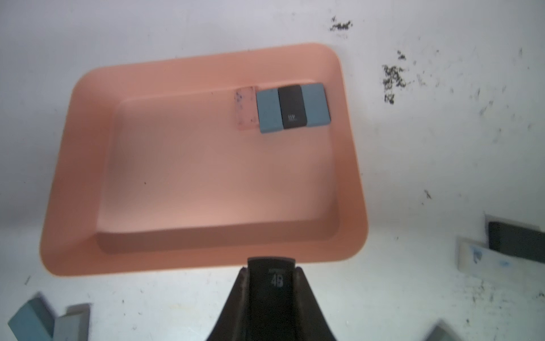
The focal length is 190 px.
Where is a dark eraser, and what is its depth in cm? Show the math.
Location: (290, 94)
Edge pixels: (289, 85), (295, 127)
Apparent size = √((295 - 289)² + (127 - 85)²) = 42 px
Actual size ≈ 4.6 cm
Distance from the camera = focal length · actual size / apparent size = 190 · 4.6 / 42 = 20.8 cm
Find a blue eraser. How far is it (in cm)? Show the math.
Location: (316, 110)
Edge pixels: (312, 83), (319, 125)
Apparent size = √((319 - 312)² + (125 - 83)²) = 43 px
Actual size ≈ 4.6 cm
Distance from the camera = focal length · actual size / apparent size = 190 · 4.6 / 43 = 20.3 cm
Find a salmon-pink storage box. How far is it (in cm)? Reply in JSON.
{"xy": [174, 189], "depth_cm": 20.4}
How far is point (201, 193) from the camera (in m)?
0.201
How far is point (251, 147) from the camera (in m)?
0.209
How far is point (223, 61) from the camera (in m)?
0.198
